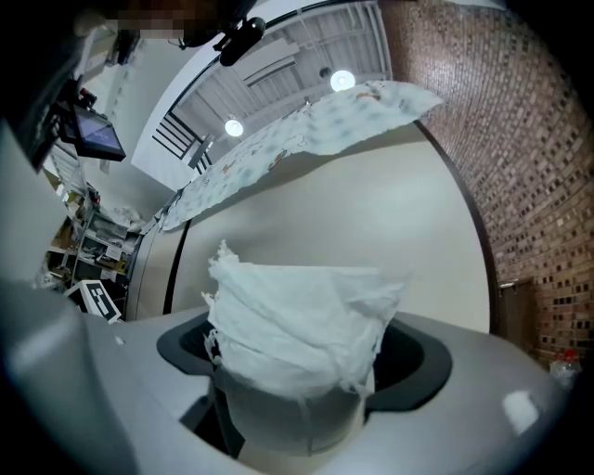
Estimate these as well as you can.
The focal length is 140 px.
[INFO] the cream wall at pixel (371, 205) range from camera: 19 centimetres
[INFO] the patterned cloth at pixel (307, 130) range from camera: 31 centimetres
[INFO] point (373, 117) range from camera: 23 centimetres
[INFO] point (329, 138) range from camera: 29 centimetres
